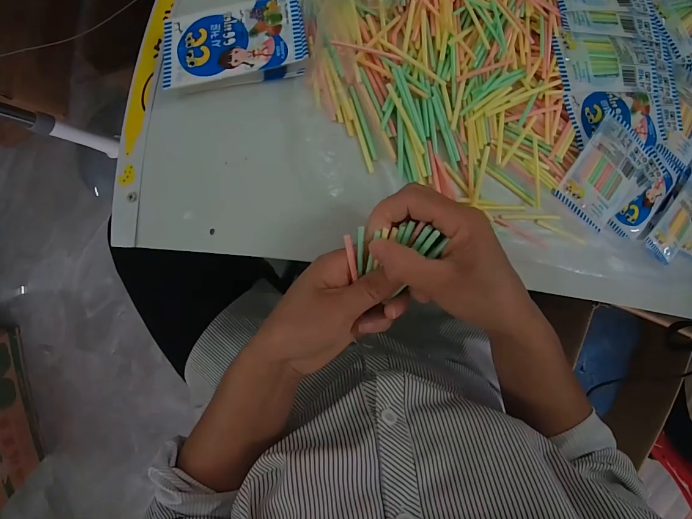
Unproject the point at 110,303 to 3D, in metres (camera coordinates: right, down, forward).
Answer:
(-0.687, 0.107, 0.935)

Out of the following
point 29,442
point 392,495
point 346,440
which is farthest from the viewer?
point 29,442

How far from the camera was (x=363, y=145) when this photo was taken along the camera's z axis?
27.3 cm

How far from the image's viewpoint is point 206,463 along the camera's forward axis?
24.1 cm

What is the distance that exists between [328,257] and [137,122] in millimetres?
193

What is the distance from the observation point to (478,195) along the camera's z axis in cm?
27.9

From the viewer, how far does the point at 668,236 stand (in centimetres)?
29.5

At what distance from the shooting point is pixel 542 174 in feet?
0.948

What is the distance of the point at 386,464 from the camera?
218mm

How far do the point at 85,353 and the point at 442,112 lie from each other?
1.160m

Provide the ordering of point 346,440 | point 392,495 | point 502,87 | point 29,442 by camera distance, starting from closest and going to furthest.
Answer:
1. point 392,495
2. point 346,440
3. point 502,87
4. point 29,442

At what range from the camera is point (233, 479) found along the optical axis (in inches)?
9.32

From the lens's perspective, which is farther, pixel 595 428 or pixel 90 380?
pixel 90 380

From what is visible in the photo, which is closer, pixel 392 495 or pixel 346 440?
pixel 392 495

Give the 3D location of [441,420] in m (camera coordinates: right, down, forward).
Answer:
(0.071, 0.116, 0.249)

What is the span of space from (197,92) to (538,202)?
0.938 ft

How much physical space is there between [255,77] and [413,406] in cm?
27.4

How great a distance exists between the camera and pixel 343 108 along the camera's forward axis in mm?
266

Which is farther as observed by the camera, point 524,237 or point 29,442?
point 29,442

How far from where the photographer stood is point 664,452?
2.212 ft

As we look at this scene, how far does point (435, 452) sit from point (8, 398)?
1253mm

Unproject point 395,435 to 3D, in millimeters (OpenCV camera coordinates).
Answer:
(35, 120, 236)

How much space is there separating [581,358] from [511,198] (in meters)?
0.540
